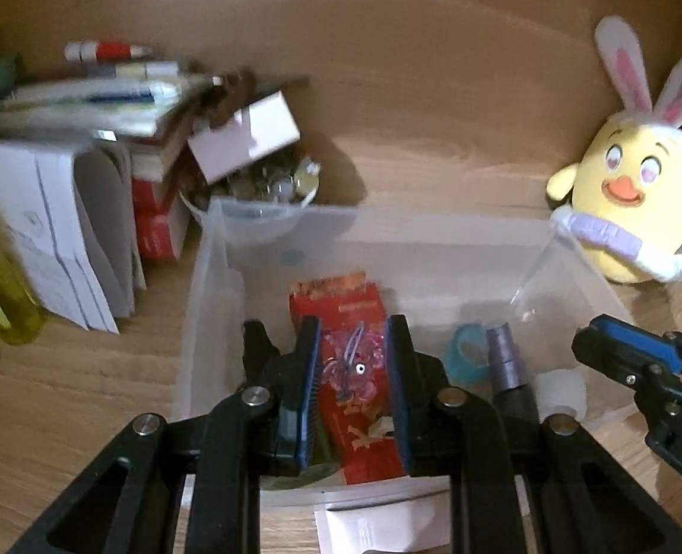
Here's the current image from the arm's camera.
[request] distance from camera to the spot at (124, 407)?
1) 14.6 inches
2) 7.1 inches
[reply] 2
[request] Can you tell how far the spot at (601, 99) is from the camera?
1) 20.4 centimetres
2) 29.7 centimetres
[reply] 2
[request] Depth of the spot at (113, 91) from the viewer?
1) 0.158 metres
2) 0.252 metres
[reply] 1
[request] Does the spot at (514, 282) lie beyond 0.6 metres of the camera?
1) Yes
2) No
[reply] 2
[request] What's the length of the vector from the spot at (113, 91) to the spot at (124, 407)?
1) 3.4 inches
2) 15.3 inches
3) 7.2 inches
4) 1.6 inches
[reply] 3
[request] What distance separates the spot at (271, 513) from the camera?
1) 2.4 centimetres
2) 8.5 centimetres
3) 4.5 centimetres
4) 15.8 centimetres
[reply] 4
